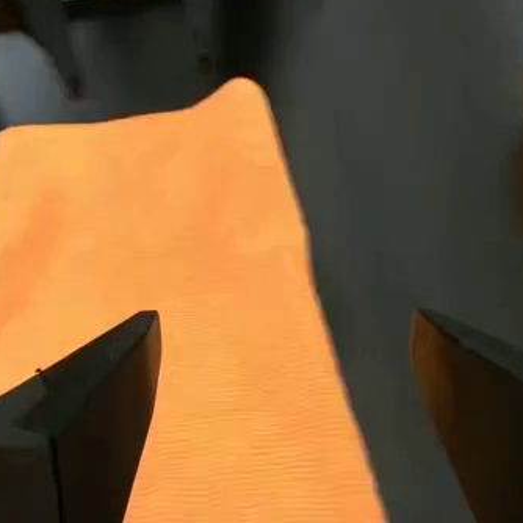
(1) In this picture, the orange microfiber towel at (133, 218) is left of the gripper or right?
A. left B. right
Solution: A. left
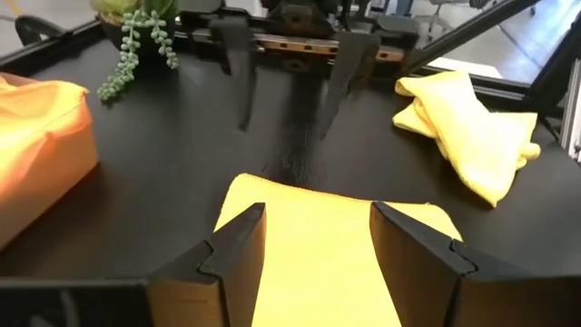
(2) In this picture, the orange cloth at (47, 144) is left of the gripper or right?
A. right B. left
Solution: B. left
